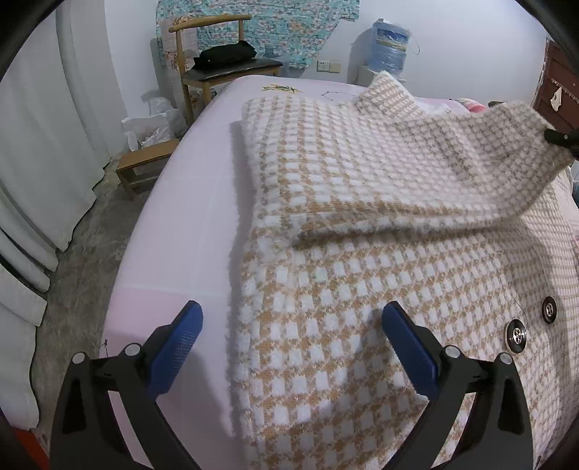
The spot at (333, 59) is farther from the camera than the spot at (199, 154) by 937 mm.
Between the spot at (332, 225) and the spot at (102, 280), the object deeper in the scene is the spot at (102, 280).
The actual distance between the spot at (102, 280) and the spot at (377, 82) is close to 958 mm.
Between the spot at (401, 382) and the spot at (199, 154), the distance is 240 mm.
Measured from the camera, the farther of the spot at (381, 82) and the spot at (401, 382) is the spot at (381, 82).
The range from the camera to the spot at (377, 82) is 243 mm.
